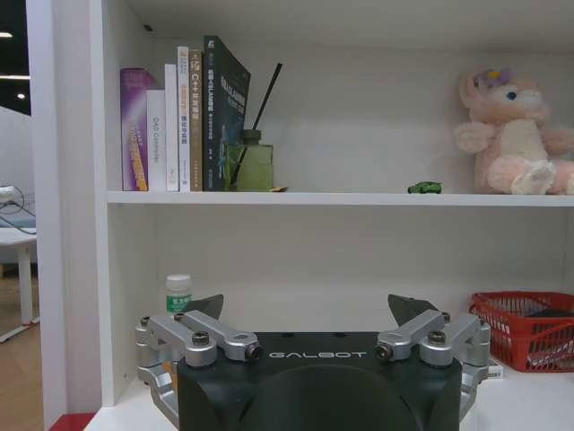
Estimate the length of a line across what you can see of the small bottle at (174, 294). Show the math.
Actual size ~ 3.9 cm
Endpoints: (166, 294), (190, 294)
Apparent size = 190 - 166 = 24 px
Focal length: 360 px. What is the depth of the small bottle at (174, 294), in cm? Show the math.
Distance = focal length * actual size / apparent size = 360 * 3.9 / 24 = 58.5 cm
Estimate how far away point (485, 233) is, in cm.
82.5
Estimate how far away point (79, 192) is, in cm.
77.1
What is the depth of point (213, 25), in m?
0.683
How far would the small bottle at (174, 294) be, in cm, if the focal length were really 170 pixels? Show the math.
Distance = focal length * actual size / apparent size = 170 * 3.9 / 24 = 27.6 cm
